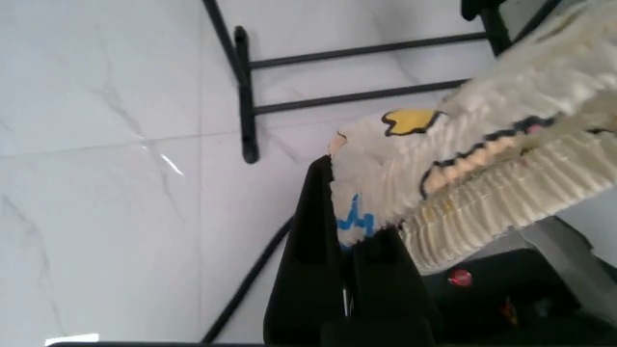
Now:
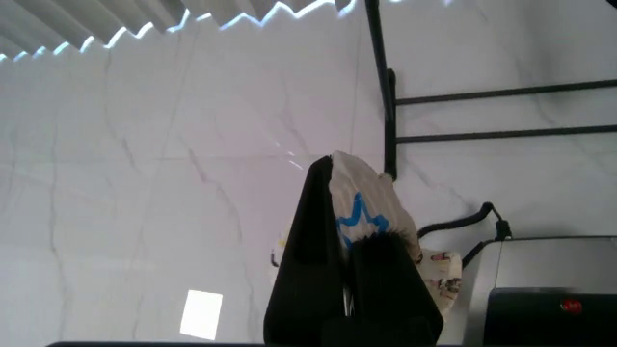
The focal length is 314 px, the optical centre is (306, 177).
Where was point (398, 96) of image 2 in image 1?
[252, 59]
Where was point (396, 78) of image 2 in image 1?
[249, 38]
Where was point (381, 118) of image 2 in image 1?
[234, 86]
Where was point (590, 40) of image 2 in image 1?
out of view
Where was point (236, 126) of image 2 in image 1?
[32, 112]
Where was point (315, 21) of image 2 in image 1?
out of view
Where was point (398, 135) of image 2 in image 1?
[256, 104]
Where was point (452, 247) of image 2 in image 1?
hidden
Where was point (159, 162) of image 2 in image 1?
out of view
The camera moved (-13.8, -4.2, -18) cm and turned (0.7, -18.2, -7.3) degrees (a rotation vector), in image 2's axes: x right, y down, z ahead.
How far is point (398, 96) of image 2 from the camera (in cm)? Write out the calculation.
Match in image 1: (252, 59)
Lens distortion: small
With the camera's turn undone = (252, 59) rotated by (-0.7, 18.2, 7.3) degrees = (368, 63)
Disparity in y = 63 − 96 = -33 px
Pixels from centre = 63 − 177 = -114 px
Depth = (focal length × move down − pixels from centre × move ahead) / disparity = (314 × (-4.2) − (-114) × (-18)) / (-33) = (-1318.8 − 2052) / (-33) = -3370.8 / (-33) = 102.1 cm
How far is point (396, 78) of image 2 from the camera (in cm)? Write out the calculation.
Match in image 1: (249, 38)
Lens distortion: small
With the camera's turn undone = (249, 38) rotated by (-0.7, 18.2, 7.3) degrees = (367, 43)
Disparity in y = 43 − 78 = -35 px
Pixels from centre = 43 − 177 = -134 px
Depth = (focal length × move down − pixels from centre × move ahead) / disparity = (314 × (-4.2) − (-134) × (-18)) / (-35) = (-1318.8 − 2412) / (-35) = -3730.8 / (-35) = 106.6 cm
